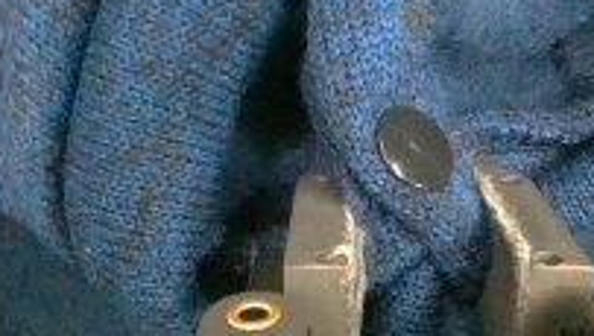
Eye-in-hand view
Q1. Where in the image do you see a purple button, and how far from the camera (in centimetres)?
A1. not found

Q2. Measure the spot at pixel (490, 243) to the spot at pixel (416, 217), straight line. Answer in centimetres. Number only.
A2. 1.1

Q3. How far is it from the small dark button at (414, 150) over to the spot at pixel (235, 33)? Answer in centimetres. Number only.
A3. 2.9

